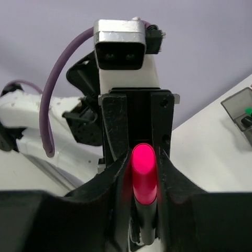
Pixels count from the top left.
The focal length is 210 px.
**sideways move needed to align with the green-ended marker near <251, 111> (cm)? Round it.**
25cm to the right or so.

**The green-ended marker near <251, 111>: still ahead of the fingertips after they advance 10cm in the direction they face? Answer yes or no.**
yes

